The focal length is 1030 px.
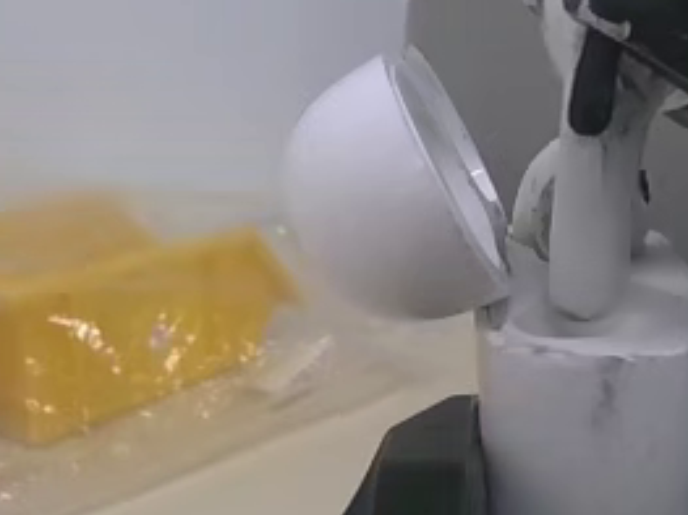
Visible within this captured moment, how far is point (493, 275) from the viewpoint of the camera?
77mm

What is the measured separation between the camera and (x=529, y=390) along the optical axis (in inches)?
2.95

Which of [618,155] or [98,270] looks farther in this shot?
[98,270]

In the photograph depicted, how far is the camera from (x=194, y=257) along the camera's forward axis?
1.623ft

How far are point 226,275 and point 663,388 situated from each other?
437 millimetres

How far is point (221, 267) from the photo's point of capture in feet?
1.644

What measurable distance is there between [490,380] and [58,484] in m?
0.370

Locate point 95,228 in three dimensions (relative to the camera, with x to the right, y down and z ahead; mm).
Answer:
(-121, -13, 535)

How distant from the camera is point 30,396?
0.428 m

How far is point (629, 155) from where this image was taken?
72 mm

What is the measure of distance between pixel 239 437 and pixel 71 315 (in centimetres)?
8.8

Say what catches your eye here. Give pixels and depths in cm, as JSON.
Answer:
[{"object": "earbud case", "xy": [605, 419], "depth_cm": 7.3}]

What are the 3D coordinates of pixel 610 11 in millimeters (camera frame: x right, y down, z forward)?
(17, -16, 64)

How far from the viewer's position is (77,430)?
1.433ft

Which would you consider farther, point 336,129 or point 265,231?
point 265,231

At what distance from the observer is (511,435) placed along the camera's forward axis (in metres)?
0.077

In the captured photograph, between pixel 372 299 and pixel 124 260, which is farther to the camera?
pixel 124 260
